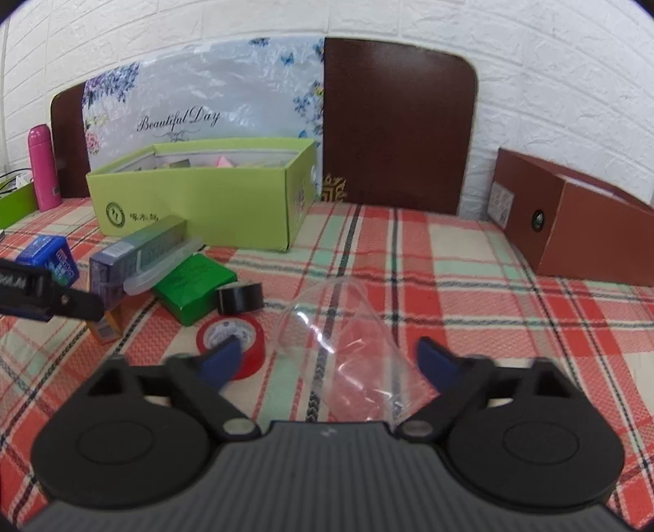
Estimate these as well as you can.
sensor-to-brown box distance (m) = 0.246
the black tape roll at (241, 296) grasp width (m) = 0.024
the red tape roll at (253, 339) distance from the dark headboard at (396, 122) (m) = 0.339
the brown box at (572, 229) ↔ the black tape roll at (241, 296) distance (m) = 0.331
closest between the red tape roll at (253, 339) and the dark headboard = red tape roll
